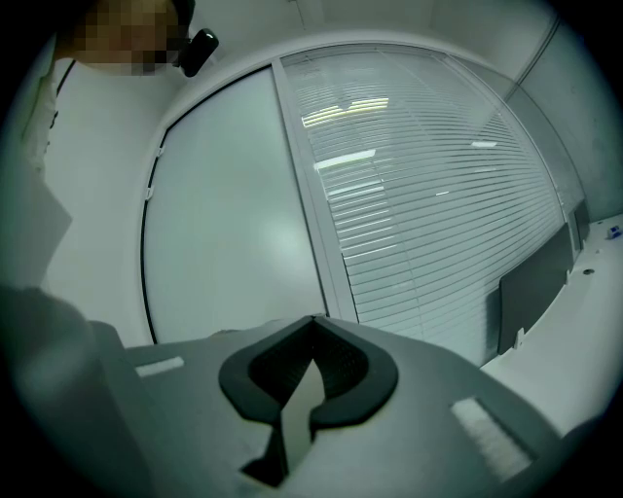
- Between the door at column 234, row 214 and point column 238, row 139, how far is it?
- 31.0 cm.
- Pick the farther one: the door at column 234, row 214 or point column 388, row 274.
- The door at column 234, row 214.
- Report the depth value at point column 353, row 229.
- 32.9 cm.
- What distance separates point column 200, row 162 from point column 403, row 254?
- 78.2 cm.
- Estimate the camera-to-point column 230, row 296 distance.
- 37.4 cm.
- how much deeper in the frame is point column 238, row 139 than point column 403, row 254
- 13.9 cm.
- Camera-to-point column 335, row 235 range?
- 32.3 cm.
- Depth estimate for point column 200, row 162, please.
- 46.9 cm.
